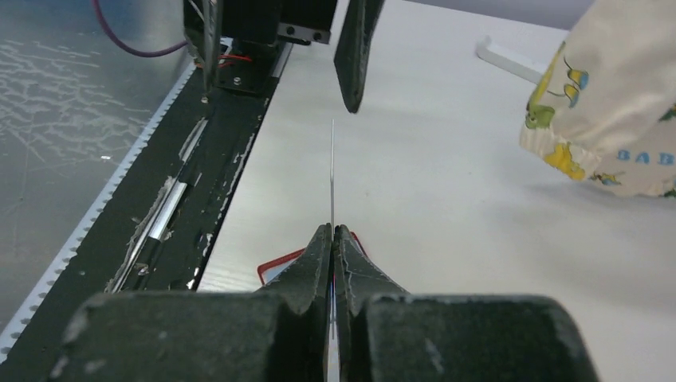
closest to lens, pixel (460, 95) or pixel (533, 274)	Pixel (533, 274).
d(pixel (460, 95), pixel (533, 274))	11.4 in.
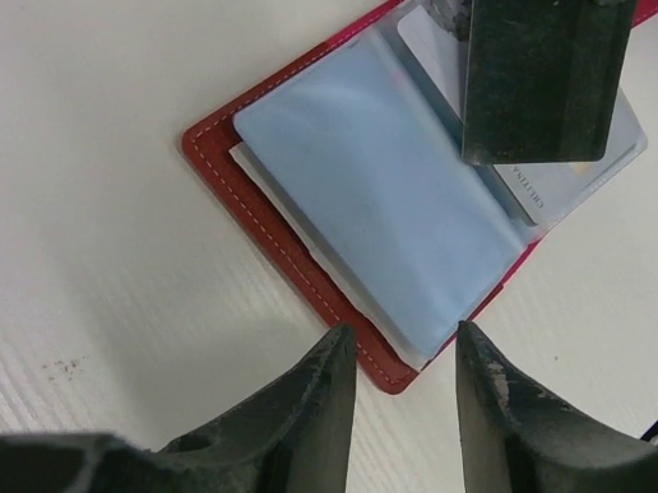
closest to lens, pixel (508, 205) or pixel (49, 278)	Pixel (49, 278).
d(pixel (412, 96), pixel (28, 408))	5.5 in.
